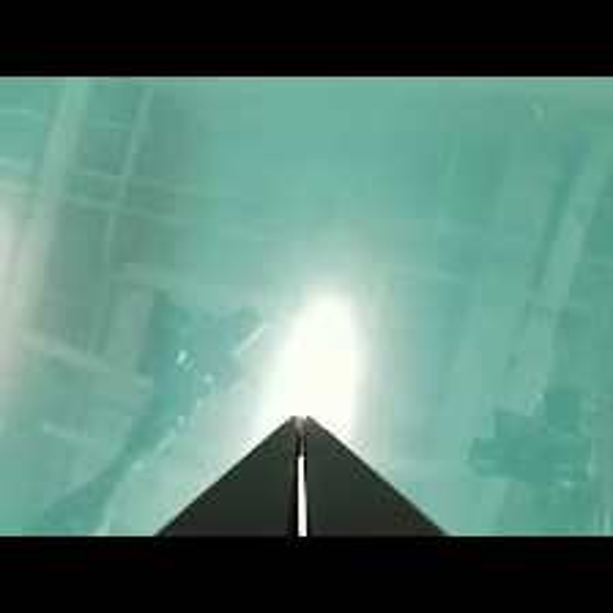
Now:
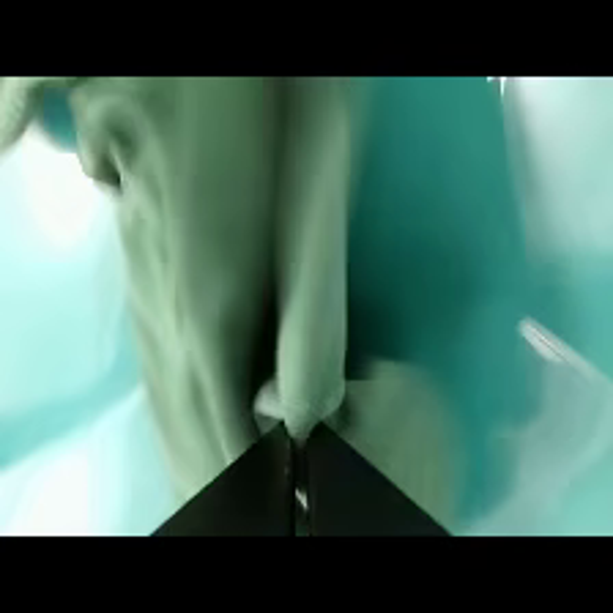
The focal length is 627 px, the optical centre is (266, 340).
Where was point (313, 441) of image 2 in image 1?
on the gripper
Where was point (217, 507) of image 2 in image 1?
on the gripper
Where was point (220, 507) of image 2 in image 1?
on the gripper
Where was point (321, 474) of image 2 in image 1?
on the gripper
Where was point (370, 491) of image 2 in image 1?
on the gripper
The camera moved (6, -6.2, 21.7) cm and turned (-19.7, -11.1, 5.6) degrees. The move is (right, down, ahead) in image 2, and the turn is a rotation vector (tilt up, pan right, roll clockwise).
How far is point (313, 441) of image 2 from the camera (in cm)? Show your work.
In image 1: it moves with the camera, so can't triangulate
Depth ≈ 14.4 cm
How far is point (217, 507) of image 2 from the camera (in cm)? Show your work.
In image 1: it moves with the camera, so can't triangulate
Depth ≈ 11.4 cm
